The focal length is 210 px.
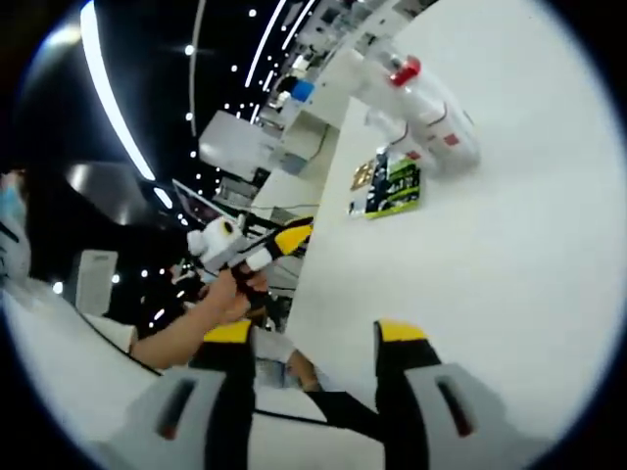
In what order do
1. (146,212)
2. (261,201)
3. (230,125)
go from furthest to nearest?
(230,125), (261,201), (146,212)

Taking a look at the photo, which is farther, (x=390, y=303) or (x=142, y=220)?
(x=142, y=220)

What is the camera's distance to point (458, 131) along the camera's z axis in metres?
0.151

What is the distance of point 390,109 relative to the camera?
0.182 meters

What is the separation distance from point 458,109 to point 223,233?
0.351m

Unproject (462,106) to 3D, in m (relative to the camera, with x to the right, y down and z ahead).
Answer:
(0.221, -0.189, 0.202)

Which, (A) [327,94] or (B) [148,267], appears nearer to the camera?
(A) [327,94]

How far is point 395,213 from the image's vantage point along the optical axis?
0.288 metres

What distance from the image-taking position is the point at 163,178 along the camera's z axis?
3299mm

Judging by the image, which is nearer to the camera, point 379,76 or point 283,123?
point 379,76

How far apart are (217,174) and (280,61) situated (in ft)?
13.155

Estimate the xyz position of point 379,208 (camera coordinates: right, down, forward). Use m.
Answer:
(0.104, -0.040, 0.320)

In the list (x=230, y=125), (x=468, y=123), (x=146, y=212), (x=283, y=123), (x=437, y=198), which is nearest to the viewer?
(x=468, y=123)

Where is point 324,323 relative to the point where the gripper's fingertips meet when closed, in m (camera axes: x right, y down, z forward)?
(0.006, 0.110, 0.218)

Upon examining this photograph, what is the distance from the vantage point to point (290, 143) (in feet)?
11.453

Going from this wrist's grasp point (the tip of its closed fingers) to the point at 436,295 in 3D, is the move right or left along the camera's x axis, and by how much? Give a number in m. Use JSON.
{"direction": "right", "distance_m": 0.117}

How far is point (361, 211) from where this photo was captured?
0.373 metres

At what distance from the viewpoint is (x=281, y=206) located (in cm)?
203.0

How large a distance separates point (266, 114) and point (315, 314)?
18.124 feet

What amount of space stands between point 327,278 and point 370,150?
0.959ft

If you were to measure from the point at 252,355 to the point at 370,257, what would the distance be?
0.257 metres

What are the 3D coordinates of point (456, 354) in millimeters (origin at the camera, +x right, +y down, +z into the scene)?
(131, 114, 131)

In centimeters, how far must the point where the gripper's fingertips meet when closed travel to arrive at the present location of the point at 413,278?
14.0

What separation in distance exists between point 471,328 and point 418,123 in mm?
209

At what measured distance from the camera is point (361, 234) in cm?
34.8

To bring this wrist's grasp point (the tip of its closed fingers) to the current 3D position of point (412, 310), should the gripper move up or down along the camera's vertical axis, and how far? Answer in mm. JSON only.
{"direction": "down", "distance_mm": 33}

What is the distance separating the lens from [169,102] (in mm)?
2187
